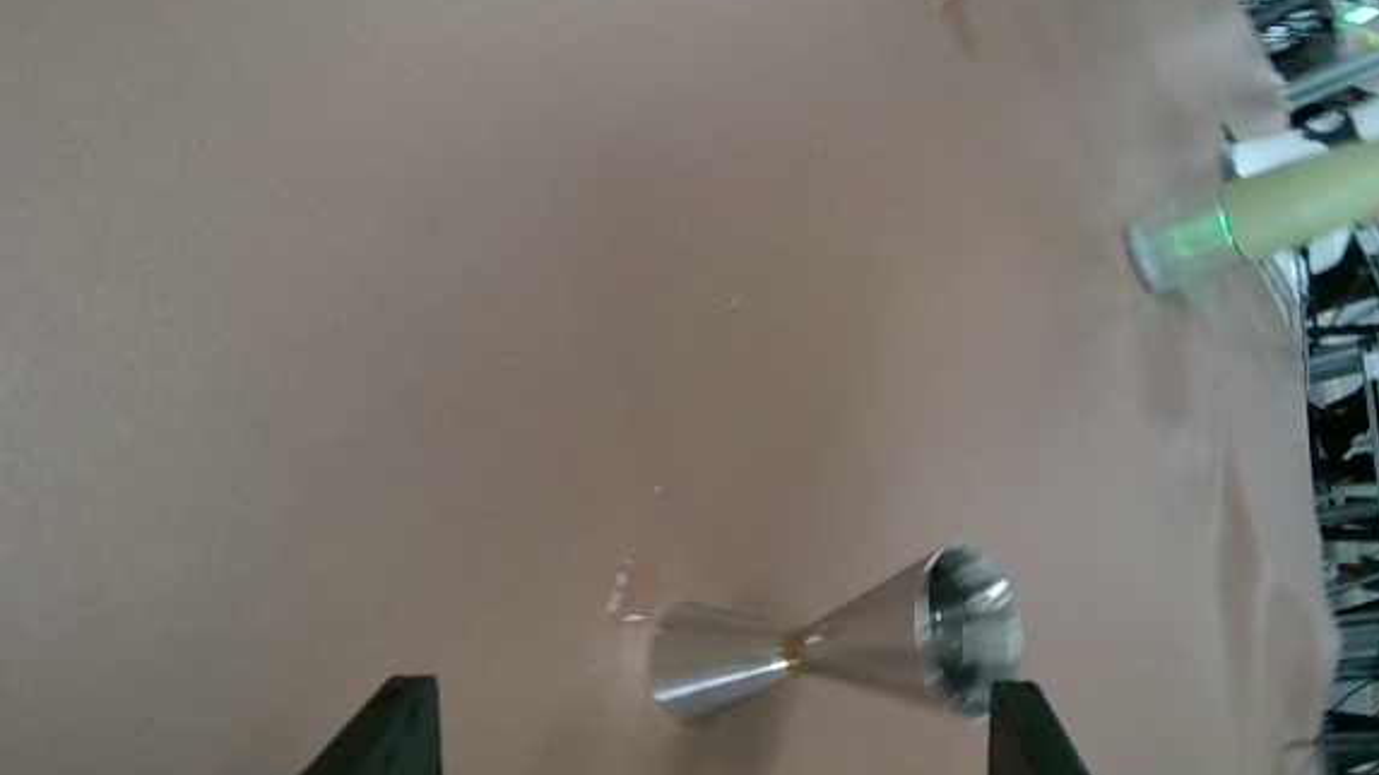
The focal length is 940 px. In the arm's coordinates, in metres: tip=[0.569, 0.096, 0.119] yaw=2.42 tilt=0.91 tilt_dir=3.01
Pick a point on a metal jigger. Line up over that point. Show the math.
Metal jigger: at (932, 634)
Going straight down, the gripper lands at: (386, 702)
Gap right in the picture: about 0.100 m
Gap up in the picture: about 0.015 m
Picture right, in the arm's axes = (cos(yaw), sin(yaw)) = (cos(2.42), sin(2.42)) = (-0.751, 0.661)
Picture up, in the arm's axes = (-sin(yaw), cos(yaw)) = (-0.661, -0.751)
Move = gap right * picture right + gap up * picture up = 0.100 * (-0.751, 0.661) + 0.015 * (-0.661, -0.751) = (-0.085, 0.055) m
Goal = tip + move = (0.569, 0.096) + (-0.085, 0.055) = (0.484, 0.151) m
Distance to move = sqrt((-0.085)^2 + 0.055^2) = 0.101 m
Lined up already (within 0.02 m)? 0.101 >= 0.02, so no
